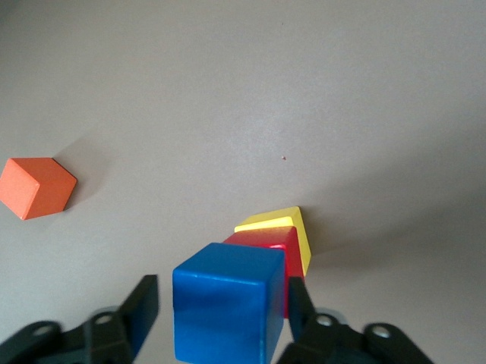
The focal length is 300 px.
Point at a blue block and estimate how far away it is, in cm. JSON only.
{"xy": [228, 287], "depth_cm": 13.0}
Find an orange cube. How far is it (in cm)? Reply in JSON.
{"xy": [36, 185], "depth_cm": 29.3}
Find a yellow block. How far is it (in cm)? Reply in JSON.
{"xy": [289, 216], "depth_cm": 22.7}
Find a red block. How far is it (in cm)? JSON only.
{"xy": [274, 238], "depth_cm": 18.8}
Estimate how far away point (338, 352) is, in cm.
10.1
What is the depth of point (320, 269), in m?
0.270
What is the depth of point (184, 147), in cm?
29.9
